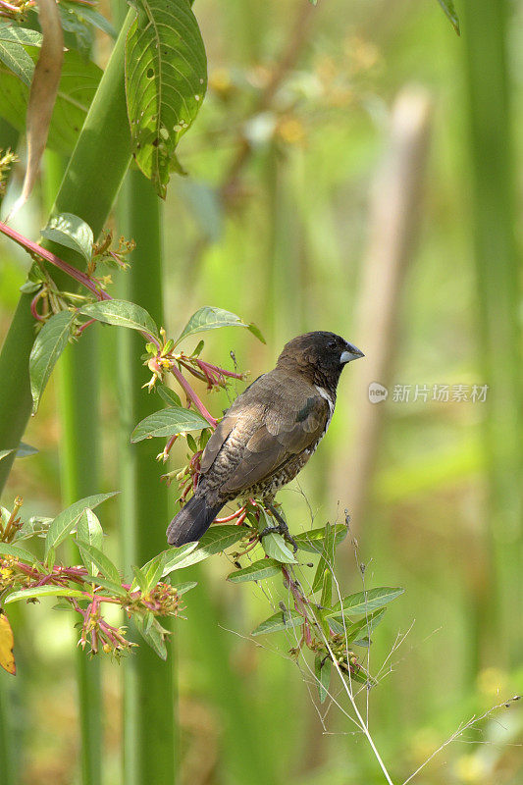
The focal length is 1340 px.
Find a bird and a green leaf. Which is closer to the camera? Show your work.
Bird: pixel (267, 433), depth ≈ 48.1 cm
Green leaf: pixel (48, 351), depth ≈ 38.2 cm
Comparison: 38.2 < 48.1
Closer: green leaf
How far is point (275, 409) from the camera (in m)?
0.493
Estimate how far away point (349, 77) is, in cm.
70.9
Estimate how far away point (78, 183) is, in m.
0.402
